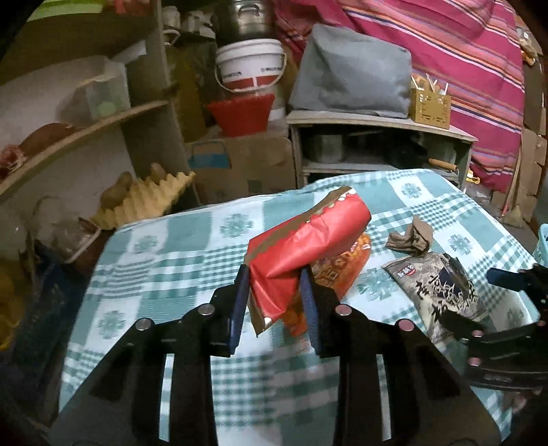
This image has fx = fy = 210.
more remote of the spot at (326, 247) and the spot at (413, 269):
The spot at (413, 269)
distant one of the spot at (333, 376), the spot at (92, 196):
The spot at (92, 196)
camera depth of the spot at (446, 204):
29 cm
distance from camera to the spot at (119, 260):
27 cm
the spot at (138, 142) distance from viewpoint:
62 cm
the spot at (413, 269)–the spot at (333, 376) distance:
14 cm
